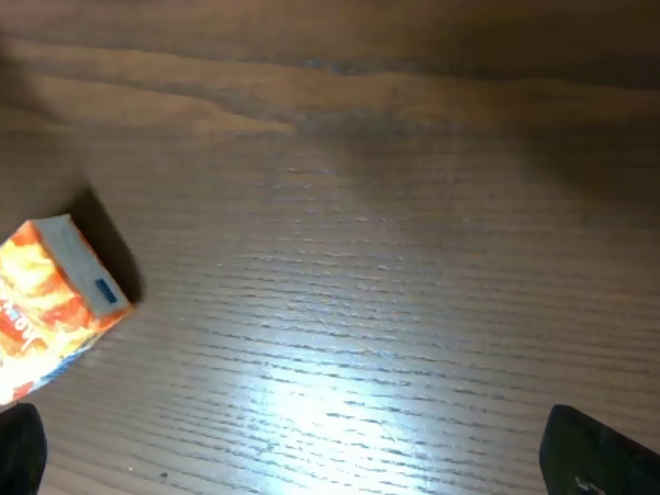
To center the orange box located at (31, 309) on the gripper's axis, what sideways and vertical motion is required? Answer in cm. left by 10.3 cm, then down by 2.4 cm
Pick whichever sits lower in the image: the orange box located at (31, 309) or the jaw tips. the jaw tips
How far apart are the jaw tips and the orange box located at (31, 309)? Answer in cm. 14.4 cm
